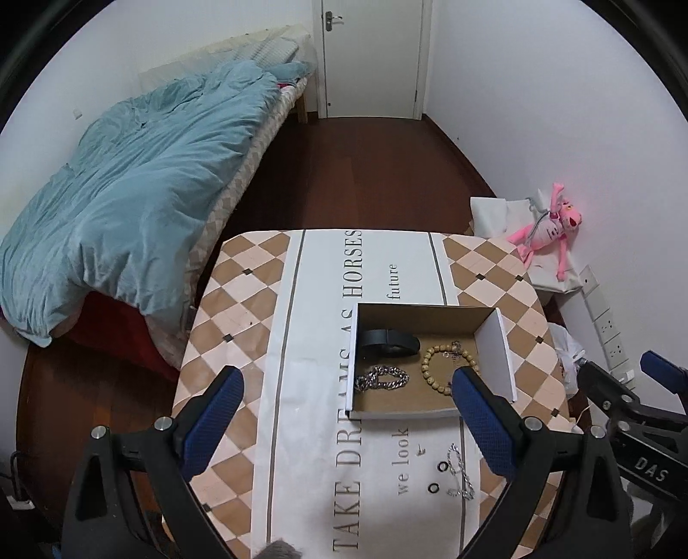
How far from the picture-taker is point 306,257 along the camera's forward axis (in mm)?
428

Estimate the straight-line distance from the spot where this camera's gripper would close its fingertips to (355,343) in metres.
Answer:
0.136

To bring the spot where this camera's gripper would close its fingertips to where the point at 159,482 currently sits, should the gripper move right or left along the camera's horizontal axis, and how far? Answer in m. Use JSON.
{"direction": "left", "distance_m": 0.046}

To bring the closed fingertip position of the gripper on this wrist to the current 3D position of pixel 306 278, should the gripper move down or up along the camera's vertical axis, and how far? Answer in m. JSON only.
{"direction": "up", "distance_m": 0.057}

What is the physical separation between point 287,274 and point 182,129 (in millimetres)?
643

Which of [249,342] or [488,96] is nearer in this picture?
[249,342]

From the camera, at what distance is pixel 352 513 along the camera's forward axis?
220mm

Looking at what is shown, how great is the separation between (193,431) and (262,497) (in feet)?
0.842

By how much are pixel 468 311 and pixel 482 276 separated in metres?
0.144

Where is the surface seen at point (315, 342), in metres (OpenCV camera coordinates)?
(-0.040, 0.065, 0.344)

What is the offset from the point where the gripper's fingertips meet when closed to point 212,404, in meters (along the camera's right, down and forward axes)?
(-0.048, 0.006, -0.050)

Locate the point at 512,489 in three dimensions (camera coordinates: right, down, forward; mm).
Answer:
(41, 48, 41)

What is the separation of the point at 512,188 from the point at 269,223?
3.832 feet

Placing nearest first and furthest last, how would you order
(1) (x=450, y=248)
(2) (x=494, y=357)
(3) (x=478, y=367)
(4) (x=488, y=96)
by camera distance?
(2) (x=494, y=357) → (3) (x=478, y=367) → (1) (x=450, y=248) → (4) (x=488, y=96)

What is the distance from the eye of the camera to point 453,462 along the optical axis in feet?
0.817

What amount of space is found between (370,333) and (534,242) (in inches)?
31.89

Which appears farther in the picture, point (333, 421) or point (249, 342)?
point (249, 342)

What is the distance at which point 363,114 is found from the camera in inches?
77.92

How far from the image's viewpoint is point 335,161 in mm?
1486

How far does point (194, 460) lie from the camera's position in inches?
2.40

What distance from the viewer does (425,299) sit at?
1.251 ft

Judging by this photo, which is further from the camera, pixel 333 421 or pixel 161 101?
pixel 161 101

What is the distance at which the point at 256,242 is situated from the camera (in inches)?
17.83

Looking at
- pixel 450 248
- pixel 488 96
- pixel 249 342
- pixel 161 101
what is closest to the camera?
pixel 249 342

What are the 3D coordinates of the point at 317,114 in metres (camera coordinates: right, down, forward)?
(-0.248, -1.593, 1.961)

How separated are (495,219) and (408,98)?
1.733 m

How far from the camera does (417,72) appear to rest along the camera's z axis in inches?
63.23
